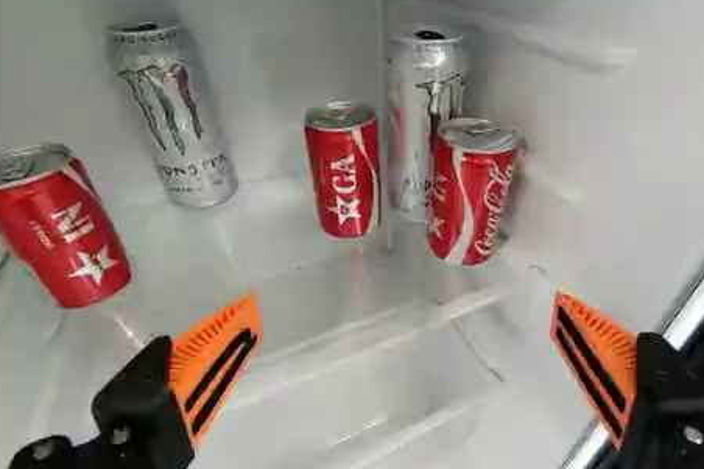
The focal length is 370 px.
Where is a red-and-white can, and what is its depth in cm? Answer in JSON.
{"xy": [341, 130], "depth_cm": 26.7}
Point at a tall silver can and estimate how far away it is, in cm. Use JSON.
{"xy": [427, 63], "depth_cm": 25.7}
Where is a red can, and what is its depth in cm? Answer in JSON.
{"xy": [36, 192], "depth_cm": 21.1}
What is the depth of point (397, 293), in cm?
48.0
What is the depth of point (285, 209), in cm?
45.5
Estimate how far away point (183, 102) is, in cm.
29.8
